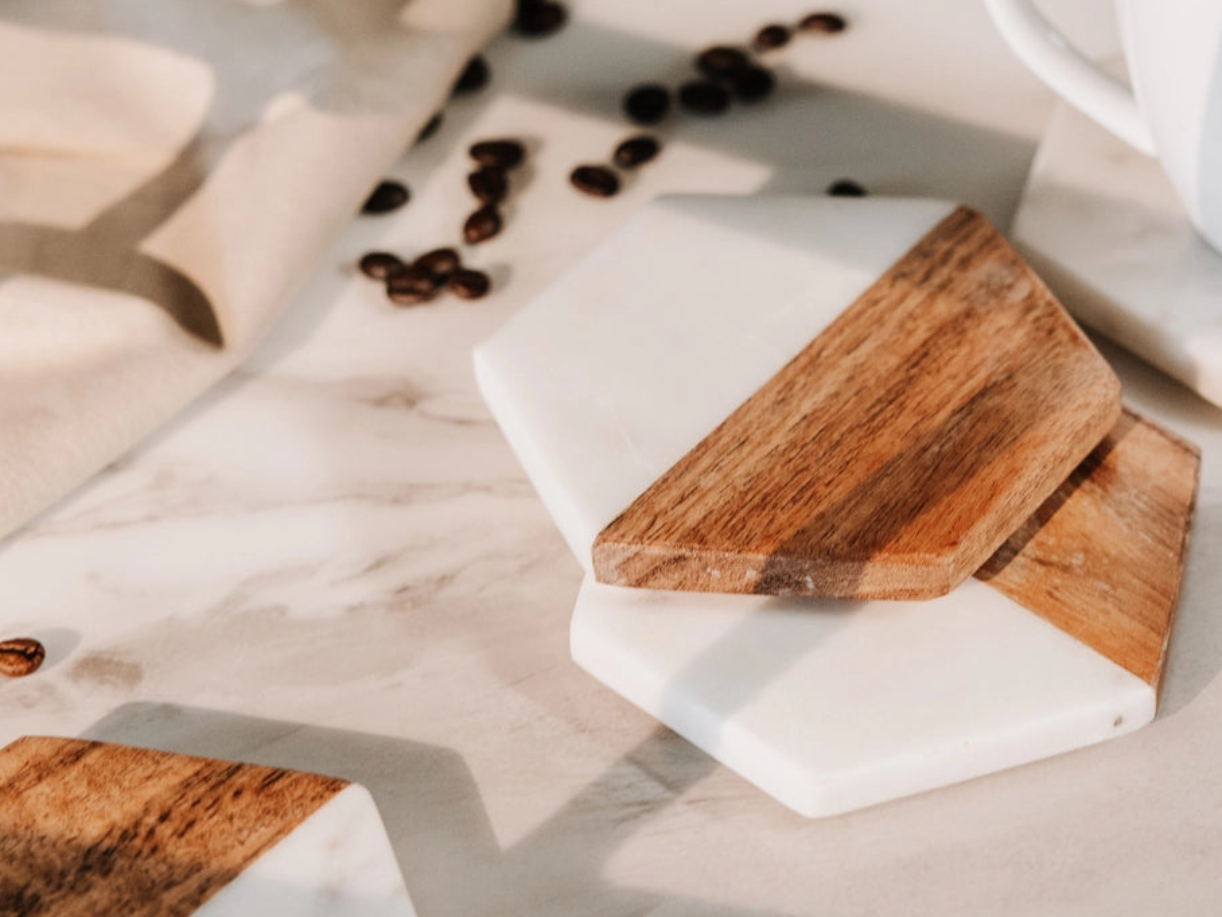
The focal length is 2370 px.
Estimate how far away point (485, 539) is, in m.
0.434
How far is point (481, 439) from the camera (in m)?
0.450
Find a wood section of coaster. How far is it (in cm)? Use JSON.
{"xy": [880, 438], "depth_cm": 40.9}
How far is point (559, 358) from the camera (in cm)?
42.2
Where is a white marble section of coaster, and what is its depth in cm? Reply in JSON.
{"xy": [852, 688], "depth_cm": 38.8}
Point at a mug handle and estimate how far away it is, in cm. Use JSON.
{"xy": [1031, 19], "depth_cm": 44.3}
